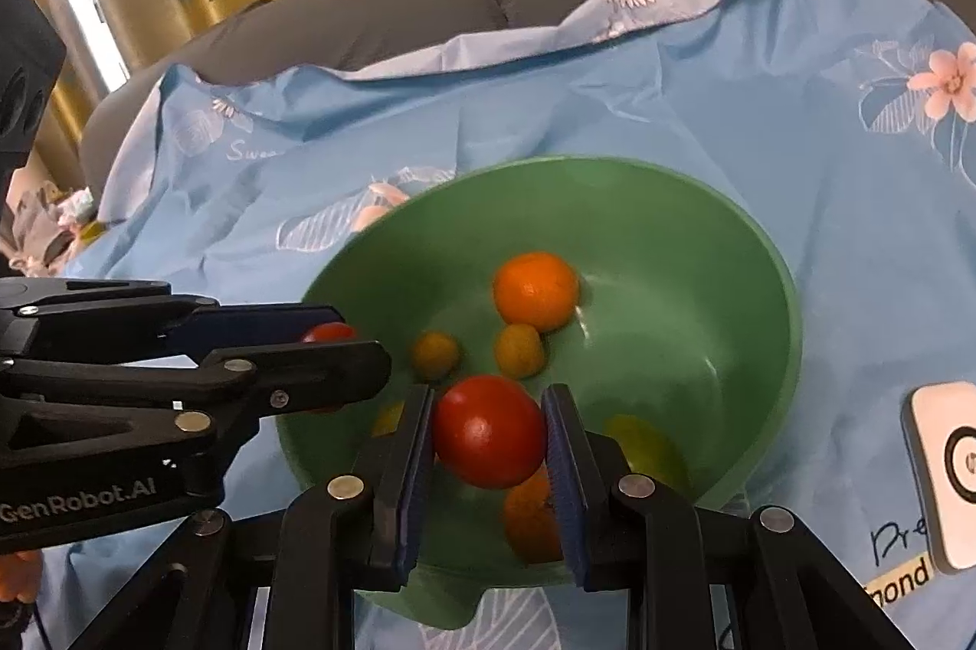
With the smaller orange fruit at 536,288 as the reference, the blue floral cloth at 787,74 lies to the right in the picture.
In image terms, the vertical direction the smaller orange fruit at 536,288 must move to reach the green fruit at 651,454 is down.
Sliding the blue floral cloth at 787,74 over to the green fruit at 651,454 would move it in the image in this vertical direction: down.
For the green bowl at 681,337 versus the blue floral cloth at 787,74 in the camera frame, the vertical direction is down.
